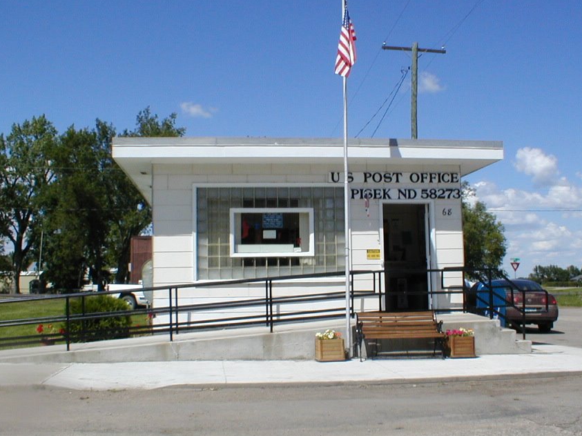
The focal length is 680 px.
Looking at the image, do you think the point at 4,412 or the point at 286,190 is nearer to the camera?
the point at 4,412

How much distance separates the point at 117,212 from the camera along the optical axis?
60860mm

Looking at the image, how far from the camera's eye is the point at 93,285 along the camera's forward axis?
6459 centimetres

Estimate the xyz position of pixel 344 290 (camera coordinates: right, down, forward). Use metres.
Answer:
(1.09, 1.46, 13.71)

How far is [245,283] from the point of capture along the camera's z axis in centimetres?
1369

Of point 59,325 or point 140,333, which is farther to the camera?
point 59,325

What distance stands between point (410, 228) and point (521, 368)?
547 cm

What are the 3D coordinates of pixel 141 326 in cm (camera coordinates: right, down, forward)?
(-279, 203, 1277)

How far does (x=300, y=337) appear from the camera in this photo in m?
12.2

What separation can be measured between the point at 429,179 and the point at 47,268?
56.2 m

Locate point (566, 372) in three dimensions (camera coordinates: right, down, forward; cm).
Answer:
(434, 243, 1055)

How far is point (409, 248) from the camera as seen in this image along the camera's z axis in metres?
15.8

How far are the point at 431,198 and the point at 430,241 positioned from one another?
924mm

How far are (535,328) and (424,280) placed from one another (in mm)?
8955

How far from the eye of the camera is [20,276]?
7996cm

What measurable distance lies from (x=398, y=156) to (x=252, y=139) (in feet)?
9.71

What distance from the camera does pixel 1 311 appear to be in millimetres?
28422

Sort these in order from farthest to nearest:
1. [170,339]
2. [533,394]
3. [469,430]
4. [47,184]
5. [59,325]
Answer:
[47,184]
[59,325]
[170,339]
[533,394]
[469,430]

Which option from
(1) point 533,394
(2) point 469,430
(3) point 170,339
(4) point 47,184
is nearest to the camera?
(2) point 469,430

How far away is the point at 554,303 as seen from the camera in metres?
20.8

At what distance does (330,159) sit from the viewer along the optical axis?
13.7 metres

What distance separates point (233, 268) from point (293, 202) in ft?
6.04

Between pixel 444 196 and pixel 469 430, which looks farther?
pixel 444 196
